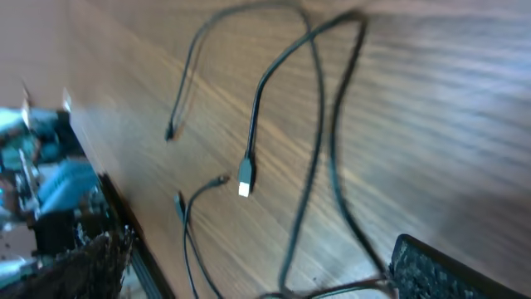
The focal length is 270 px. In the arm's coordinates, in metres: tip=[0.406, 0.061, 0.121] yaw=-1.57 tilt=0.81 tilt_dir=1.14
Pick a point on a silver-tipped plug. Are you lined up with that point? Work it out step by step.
Silver-tipped plug: at (245, 178)
Going straight down, the gripper lands at: (392, 183)
Error right in the picture ≈ -0.146 m
Error up in the picture ≈ -0.019 m
Picture right, in the arm's axes = (cos(yaw), sin(yaw)) = (cos(-1.57), sin(-1.57)) = (0.001, -1.000)
Picture up, in the arm's axes = (-sin(yaw), cos(yaw)) = (1.000, 0.001)
Move = error right · picture right + error up · picture up = -0.146 · (0.001, -1.000) + (-0.019) · (1.000, 0.001) = (-0.019, 0.146) m
New position = tip + move = (0.406, 0.061) + (-0.019, 0.146) = (0.387, 0.207) m
Distance to move = √((-0.019)² + 0.146²) = 0.147 m
Lined up (within 0.02 m)? 0.147 ≥ 0.02, so no
